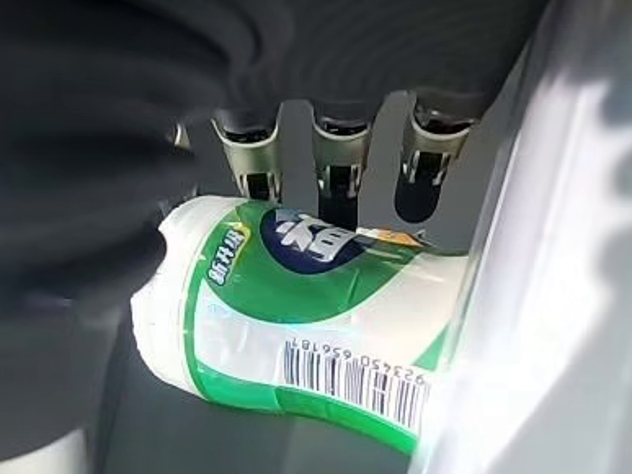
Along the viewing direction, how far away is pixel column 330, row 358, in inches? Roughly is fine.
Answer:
around 5 in
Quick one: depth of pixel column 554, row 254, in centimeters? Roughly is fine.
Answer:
around 7 cm
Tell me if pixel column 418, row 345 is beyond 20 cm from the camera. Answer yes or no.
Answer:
no
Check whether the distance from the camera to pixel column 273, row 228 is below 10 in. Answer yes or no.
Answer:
yes
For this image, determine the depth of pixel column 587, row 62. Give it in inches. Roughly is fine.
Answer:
around 3 in
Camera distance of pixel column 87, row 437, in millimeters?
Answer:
around 67 mm
